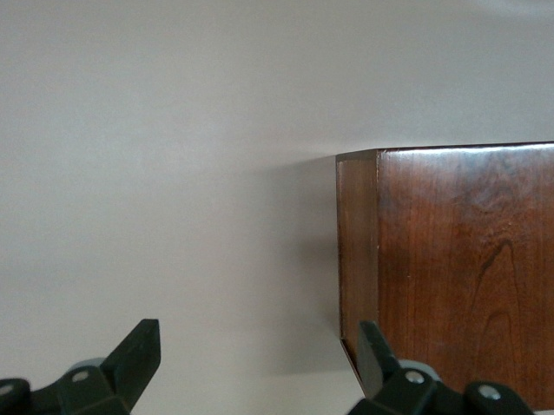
Depth estimate for point (42, 267), please. Give it in centimetres. Write numbers in words.

Fifty-nine centimetres.

Give me the range from the camera to point (435, 272). Give it in centimetres. Write numbers in words.

Forty centimetres.

I'd like the distance from the camera to point (16, 117). Give it in centimetres. Write numbers in words.

Fifty-six centimetres.

In this image, is point (336, 350) over 50 centimetres away from the camera? True or false?

True.

